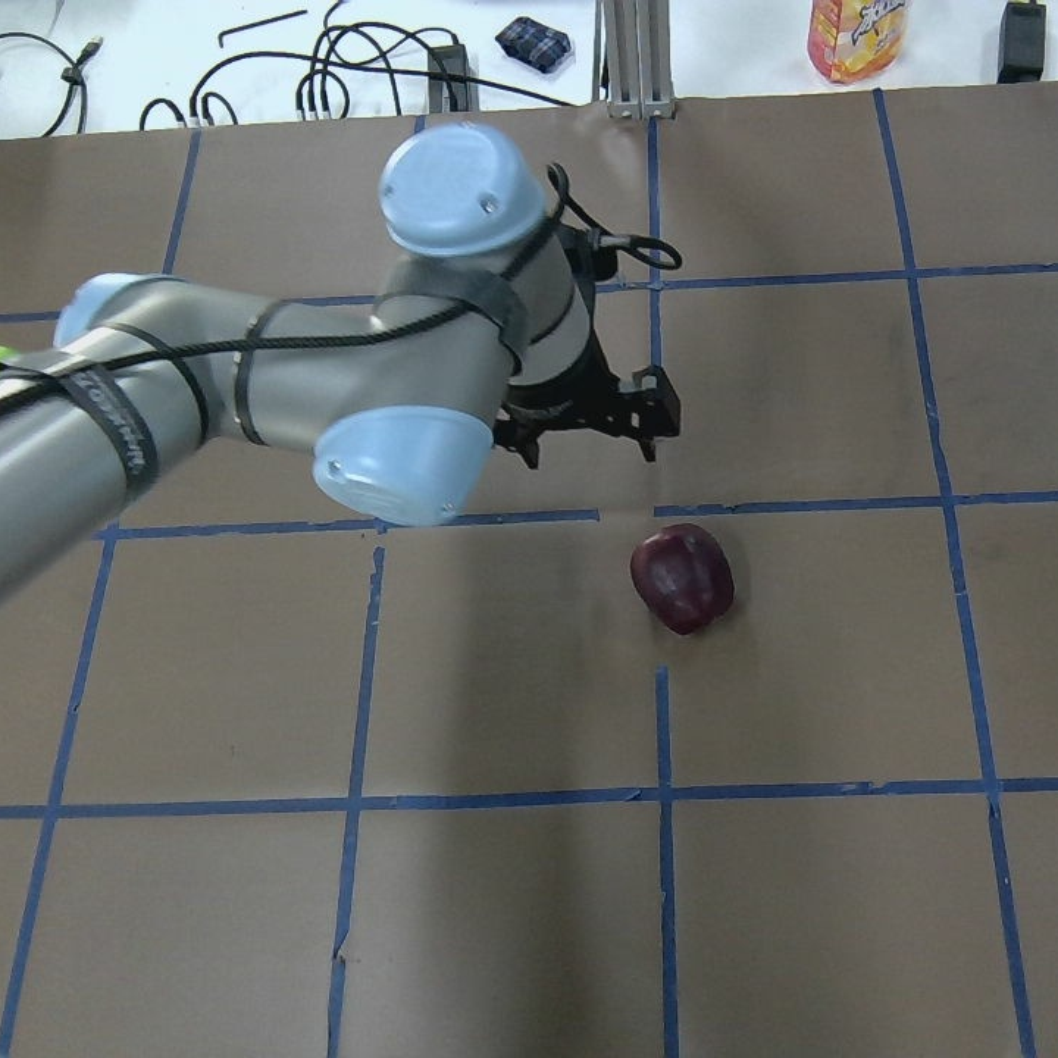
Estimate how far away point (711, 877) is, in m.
0.76
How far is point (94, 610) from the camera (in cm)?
87.3
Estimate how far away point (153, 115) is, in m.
1.19
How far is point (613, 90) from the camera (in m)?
1.04
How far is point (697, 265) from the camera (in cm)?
99.0
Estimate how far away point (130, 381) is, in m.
0.45
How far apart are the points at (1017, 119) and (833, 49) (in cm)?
24.4
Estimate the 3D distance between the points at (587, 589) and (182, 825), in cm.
36.4
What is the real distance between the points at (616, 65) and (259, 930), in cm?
83.2
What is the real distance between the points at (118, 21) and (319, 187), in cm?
50.3
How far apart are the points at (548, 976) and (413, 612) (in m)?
0.31
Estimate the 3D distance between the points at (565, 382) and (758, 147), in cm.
53.3
